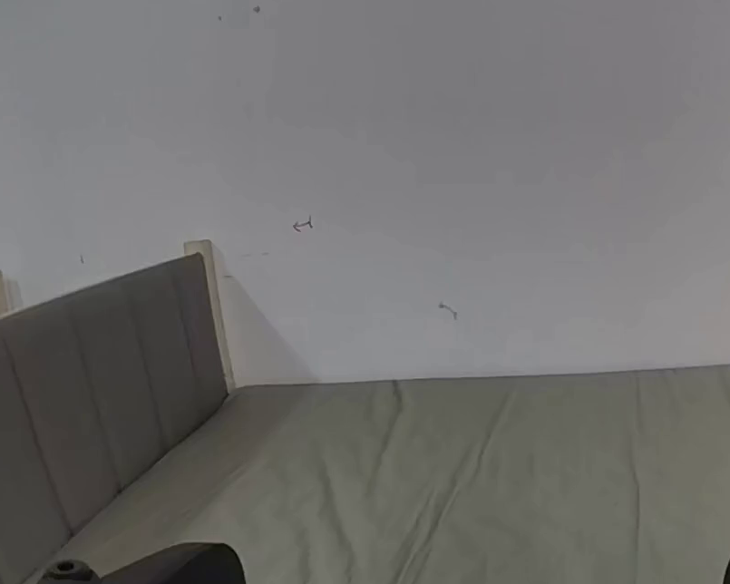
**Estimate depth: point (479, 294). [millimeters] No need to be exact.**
1158 mm.

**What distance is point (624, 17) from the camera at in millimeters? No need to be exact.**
945 mm.

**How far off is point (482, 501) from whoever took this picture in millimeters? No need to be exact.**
690 mm.

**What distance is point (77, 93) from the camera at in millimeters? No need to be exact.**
1311 mm.

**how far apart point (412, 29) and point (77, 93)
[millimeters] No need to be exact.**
968 mm.

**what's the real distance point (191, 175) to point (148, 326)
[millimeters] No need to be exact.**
448 mm.

